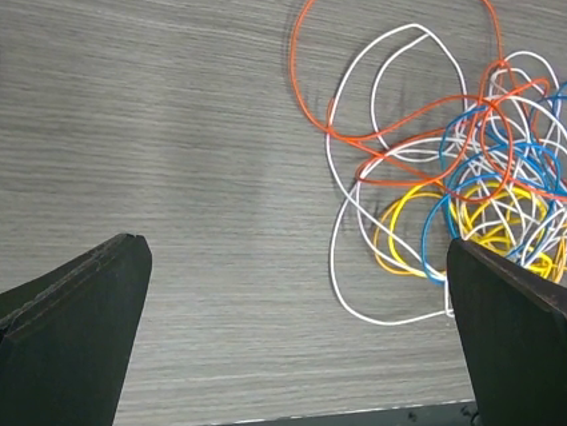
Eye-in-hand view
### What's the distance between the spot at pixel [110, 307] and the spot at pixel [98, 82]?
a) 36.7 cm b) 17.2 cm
b

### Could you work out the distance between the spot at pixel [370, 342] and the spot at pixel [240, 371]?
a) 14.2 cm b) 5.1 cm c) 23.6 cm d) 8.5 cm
d

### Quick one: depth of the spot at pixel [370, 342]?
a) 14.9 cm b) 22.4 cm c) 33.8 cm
c

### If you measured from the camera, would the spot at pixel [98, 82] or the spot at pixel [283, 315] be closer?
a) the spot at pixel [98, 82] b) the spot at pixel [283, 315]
a

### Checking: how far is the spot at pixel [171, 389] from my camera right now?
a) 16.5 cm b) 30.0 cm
b

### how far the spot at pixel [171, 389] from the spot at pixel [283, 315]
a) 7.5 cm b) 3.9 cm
a

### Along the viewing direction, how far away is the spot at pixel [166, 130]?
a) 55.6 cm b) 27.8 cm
b

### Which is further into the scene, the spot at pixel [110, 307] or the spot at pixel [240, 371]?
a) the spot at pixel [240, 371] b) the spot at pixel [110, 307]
a

